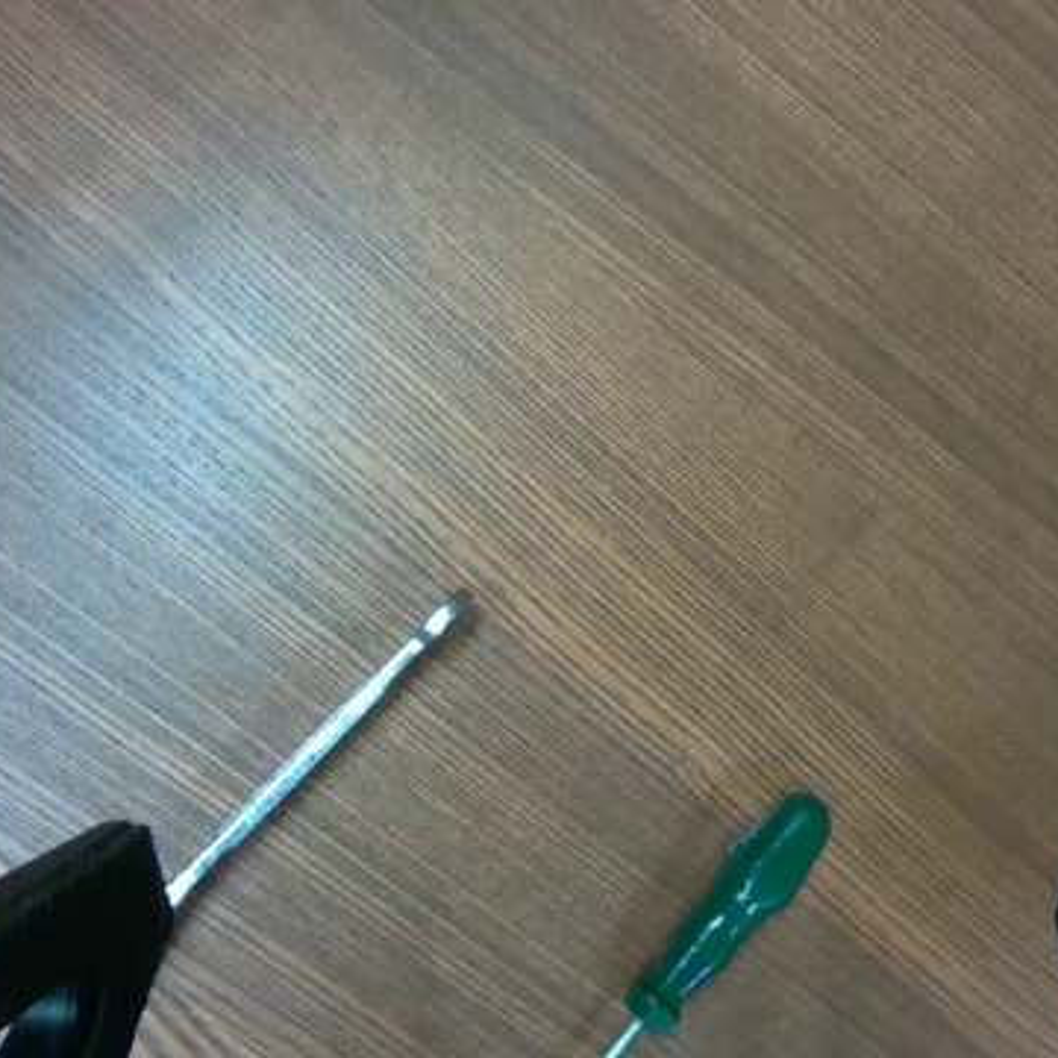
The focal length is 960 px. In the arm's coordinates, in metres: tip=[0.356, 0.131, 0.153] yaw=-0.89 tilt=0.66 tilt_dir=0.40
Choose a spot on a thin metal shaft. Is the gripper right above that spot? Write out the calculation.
Thin metal shaft: pixel (448, 618)
Spot straight below the gripper: (483, 762)
Offset right in the picture ≈ -0.011 m
Offset up in the picture ≈ 0.039 m
Picture right, in the arm's axes = (cos(yaw), sin(yaw)) = (cos(-0.89), sin(-0.89)) = (0.629, -0.777)
Picture up, in the arm's axes = (-sin(yaw), cos(yaw)) = (0.777, 0.629)
Move = offset right * picture right + offset up * picture up = -0.011 * (0.629, -0.777) + 0.039 * (0.777, 0.629) = (0.023, 0.033) m
New position = tip + move = (0.356, 0.131) + (0.023, 0.033) = (0.379, 0.164) m
Distance to move = sqrt(0.023^2 + 0.033^2) = 0.040 m
Lined up (within 0.02 m)? 0.040 >= 0.02, so no
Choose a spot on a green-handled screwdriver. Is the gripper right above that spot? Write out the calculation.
Green-handled screwdriver: pixel (774, 853)
Spot straight below the gripper: (483, 762)
Offset right in the picture ≈ 0.078 m
Offset up in the picture ≈ -0.023 m
Picture right, in the arm's axes = (cos(yaw), sin(yaw)) = (cos(-0.89), sin(-0.89)) = (0.629, -0.777)
Picture up, in the arm's axes = (-sin(yaw), cos(yaw)) = (0.777, 0.629)
Move = offset right * picture right + offset up * picture up = 0.078 * (0.629, -0.777) + (-0.023) * (0.777, 0.629) = (0.031, -0.075) m
New position = tip + move = (0.356, 0.131) + (0.031, -0.075) = (0.387, 0.056) m
Distance to move = sqrt(0.031^2 + (-0.075)^2) = 0.081 m
Lined up (within 0.02 m)? 0.081 >= 0.02, so no
